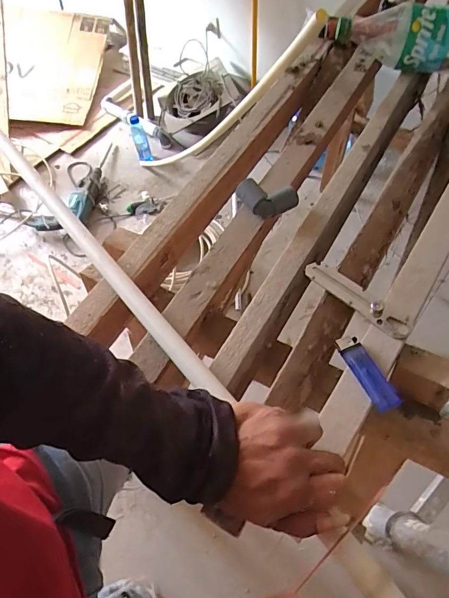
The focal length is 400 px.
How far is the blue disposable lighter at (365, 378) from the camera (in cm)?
39.2
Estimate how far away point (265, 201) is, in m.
0.50
